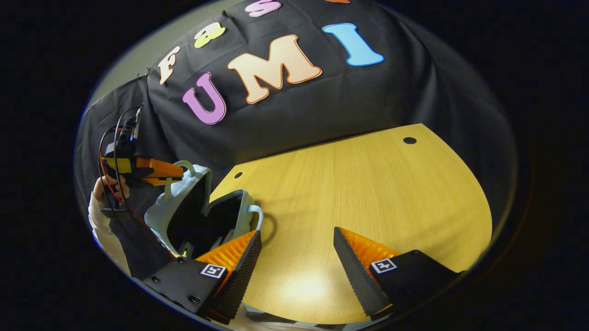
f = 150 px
What depth would a depth sensor at the camera report for the spot at (x=187, y=139)? A rough figure will do. Spell it out.
Answer:
seventy-eight centimetres
The bare table seen at (x=368, y=184) is how far from the camera? A rough figure will do. Spell it out.
Answer:
forty centimetres
Out of the spot at (x=314, y=124) and the spot at (x=411, y=218), which one is the farther away?
Answer:
the spot at (x=314, y=124)
The spot at (x=287, y=114) is how far from the camera? A rough figure will do. Spell it out.
Answer:
sixty-three centimetres
